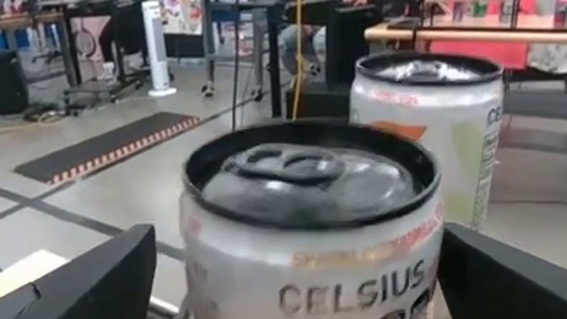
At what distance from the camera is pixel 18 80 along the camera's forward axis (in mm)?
3972

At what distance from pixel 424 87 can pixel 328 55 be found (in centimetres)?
269.5

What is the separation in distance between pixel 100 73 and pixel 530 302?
5030 mm

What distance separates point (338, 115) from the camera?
7.430 feet

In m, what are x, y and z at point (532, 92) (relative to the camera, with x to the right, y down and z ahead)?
(1.157, -0.314, 2.248)

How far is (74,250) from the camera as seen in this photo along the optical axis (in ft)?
6.859

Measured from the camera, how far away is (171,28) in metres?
5.577

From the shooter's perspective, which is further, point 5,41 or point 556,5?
point 5,41

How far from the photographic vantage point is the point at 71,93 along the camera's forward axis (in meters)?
4.343

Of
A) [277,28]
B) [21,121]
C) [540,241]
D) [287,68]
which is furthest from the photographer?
[21,121]

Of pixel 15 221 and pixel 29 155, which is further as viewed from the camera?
pixel 29 155

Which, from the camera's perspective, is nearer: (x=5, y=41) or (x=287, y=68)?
(x=287, y=68)

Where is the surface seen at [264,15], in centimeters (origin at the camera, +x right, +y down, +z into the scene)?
(-13.6, -100.1, 325.8)

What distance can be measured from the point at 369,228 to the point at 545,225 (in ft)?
7.968

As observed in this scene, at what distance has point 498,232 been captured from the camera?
84.52 inches

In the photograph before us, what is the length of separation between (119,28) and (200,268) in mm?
4857

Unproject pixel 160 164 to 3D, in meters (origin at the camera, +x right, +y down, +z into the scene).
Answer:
(-0.796, 0.033, 2.983)

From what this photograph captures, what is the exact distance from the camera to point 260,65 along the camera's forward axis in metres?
3.806

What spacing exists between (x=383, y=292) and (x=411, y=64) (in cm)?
13.0

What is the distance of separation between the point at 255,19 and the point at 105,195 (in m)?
1.715

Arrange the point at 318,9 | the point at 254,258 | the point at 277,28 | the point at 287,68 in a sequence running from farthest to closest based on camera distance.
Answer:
the point at 287,68 > the point at 277,28 > the point at 318,9 > the point at 254,258

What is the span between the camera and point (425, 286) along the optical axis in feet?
0.302

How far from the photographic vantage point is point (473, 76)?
0.174 meters
